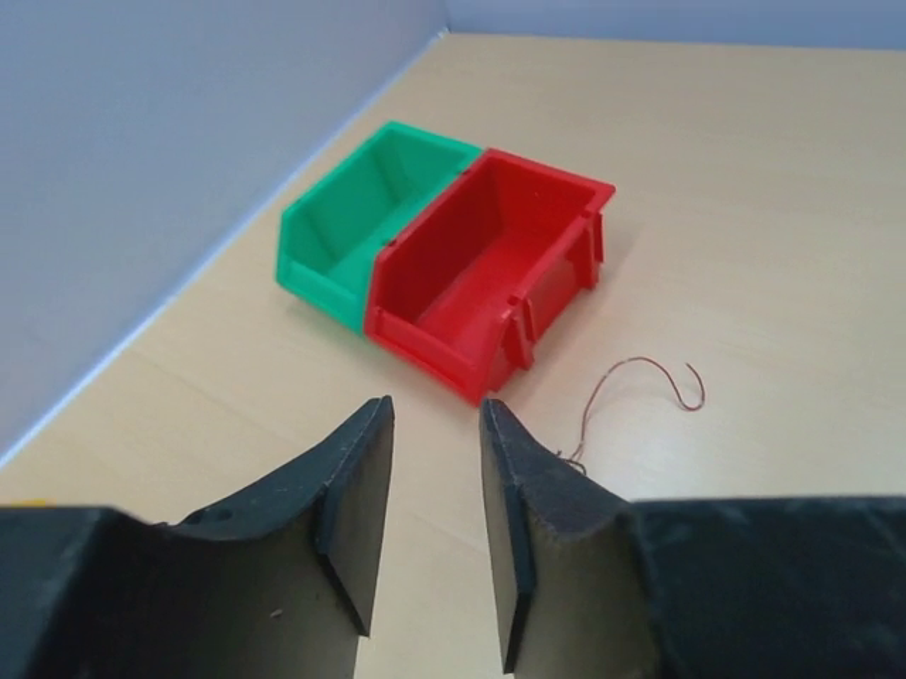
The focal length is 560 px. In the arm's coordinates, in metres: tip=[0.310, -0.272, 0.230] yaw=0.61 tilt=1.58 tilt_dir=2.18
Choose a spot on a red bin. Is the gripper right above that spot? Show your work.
Red bin: at (479, 275)
Where the gripper would land: (547, 612)
Offset right in the picture ≈ -0.028 m
Offset up in the picture ≈ 0.269 m
Picture right, in the arm's axes = (cos(yaw), sin(yaw)) = (cos(0.61), sin(0.61)) = (0.820, 0.573)
Picture up, in the arm's axes = (-sin(yaw), cos(yaw)) = (-0.573, 0.820)
Move = offset right × picture right + offset up × picture up = -0.028 × (0.820, 0.573) + 0.269 × (-0.573, 0.820) = (-0.177, 0.205) m
Target = tip + move = (0.310, -0.272) + (-0.177, 0.205) = (0.133, -0.067) m
Distance to move = √((-0.177)² + 0.205²) = 0.271 m
Lined up (within 0.02 m)? 0.271 ≥ 0.02, so no
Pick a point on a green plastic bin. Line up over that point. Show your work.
Green plastic bin: at (334, 229)
Where the gripper would land: (547, 612)
Offset right in the picture ≈ -0.153 m
Offset up in the picture ≈ 0.325 m
Picture right, in the arm's axes = (cos(yaw), sin(yaw)) = (cos(0.61), sin(0.61)) = (0.820, 0.573)
Picture up, in the arm's axes = (-sin(yaw), cos(yaw)) = (-0.573, 0.820)
Move = offset right × picture right + offset up × picture up = -0.153 × (0.820, 0.573) + 0.325 × (-0.573, 0.820) = (-0.312, 0.179) m
Target = tip + move = (0.310, -0.272) + (-0.312, 0.179) = (-0.002, -0.093) m
Distance to move = √((-0.312)² + 0.179²) = 0.360 m
Already lined up (within 0.02 m)? 0.360 ≥ 0.02, so no
